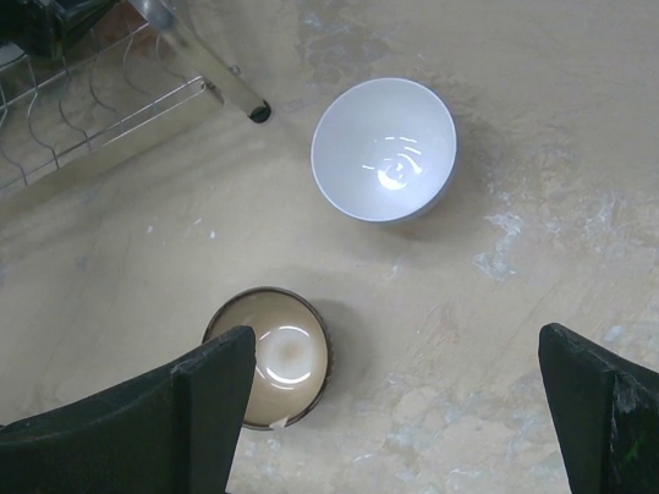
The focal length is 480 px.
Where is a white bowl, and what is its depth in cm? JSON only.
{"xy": [384, 141], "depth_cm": 40.4}
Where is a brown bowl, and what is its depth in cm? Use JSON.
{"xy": [291, 336], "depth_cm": 43.6}
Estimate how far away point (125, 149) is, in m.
0.478
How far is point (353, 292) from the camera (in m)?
0.432
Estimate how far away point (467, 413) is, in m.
0.400
